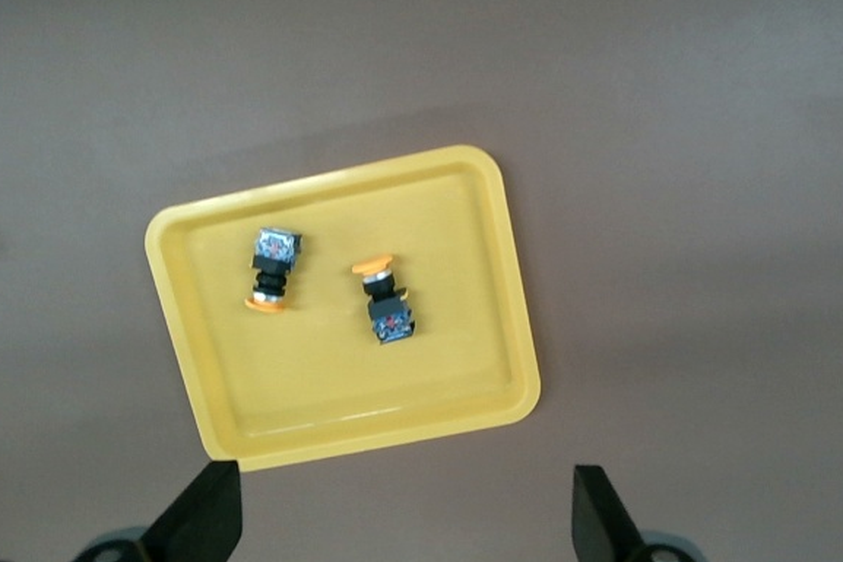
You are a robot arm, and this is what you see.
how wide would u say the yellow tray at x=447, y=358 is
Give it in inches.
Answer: roughly 13.1in
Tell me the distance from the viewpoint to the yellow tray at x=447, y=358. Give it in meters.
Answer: roughly 0.560m
